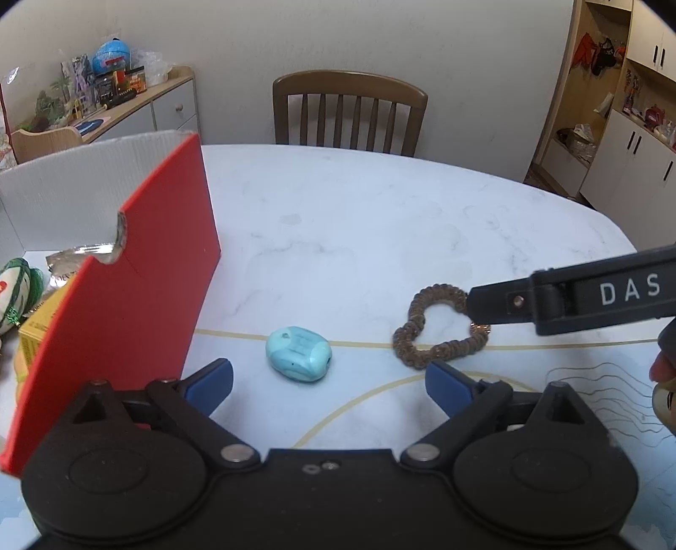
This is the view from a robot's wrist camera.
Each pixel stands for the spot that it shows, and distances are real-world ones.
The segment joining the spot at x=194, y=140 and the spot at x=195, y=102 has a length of 95 cm.
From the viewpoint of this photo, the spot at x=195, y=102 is 86 cm away.
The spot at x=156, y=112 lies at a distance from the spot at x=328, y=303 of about 78 cm.
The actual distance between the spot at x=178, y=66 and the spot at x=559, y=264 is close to 113 cm.
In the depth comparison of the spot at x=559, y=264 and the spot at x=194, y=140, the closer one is the spot at x=194, y=140.
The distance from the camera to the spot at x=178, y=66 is 75 cm.
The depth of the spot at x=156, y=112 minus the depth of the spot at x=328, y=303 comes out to 42 cm.
